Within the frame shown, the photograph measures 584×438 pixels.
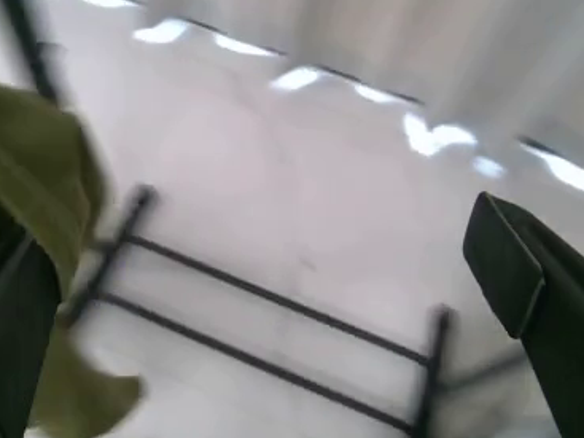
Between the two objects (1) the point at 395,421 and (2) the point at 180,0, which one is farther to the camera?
(2) the point at 180,0

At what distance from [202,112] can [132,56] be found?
0.891 feet

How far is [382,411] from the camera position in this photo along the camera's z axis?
103.0 centimetres

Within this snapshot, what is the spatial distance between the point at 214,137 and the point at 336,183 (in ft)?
1.07

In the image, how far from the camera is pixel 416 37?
1.21m

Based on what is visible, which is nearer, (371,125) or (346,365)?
(346,365)

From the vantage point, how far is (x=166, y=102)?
1.31 m

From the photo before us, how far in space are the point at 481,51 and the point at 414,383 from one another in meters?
0.72

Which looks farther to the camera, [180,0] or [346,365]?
[180,0]

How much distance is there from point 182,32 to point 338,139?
53.9 cm

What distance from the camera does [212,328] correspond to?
105.5 cm

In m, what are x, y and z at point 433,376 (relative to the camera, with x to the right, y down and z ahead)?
(0.280, 0.316, 1.064)

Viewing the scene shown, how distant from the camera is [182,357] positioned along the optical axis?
3.350 ft

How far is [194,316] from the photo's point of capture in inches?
41.80

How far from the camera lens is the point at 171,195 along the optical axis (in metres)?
1.19

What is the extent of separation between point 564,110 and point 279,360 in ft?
2.67

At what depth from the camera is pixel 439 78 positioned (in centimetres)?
128.6

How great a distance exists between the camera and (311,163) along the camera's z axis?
1.30 meters

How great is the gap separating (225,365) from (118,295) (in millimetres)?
269

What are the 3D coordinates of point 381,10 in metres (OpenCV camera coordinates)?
(0.198, -0.472, 1.191)

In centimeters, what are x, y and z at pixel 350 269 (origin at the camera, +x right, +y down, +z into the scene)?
(12.7, 11.3, 116.9)
